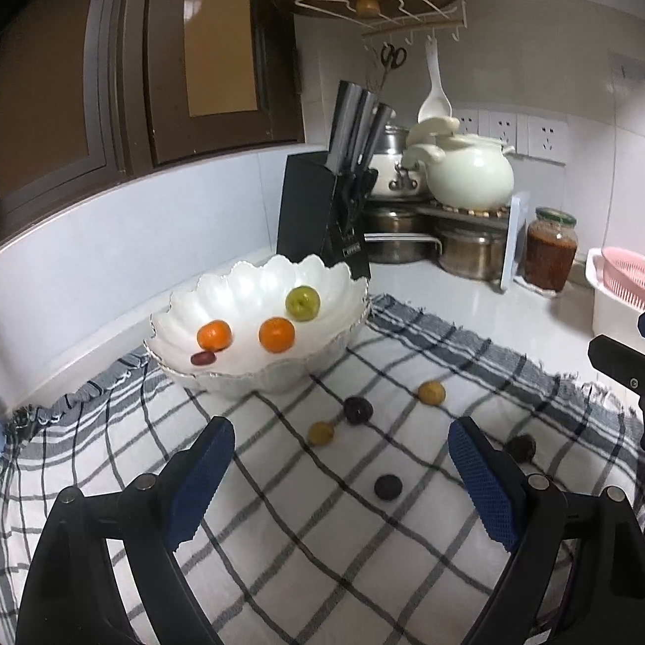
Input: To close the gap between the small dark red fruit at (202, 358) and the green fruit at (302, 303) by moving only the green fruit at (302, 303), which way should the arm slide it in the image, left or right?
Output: Left
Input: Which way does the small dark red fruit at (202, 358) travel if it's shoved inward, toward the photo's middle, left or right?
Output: Right
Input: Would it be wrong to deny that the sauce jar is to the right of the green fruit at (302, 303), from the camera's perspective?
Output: Yes
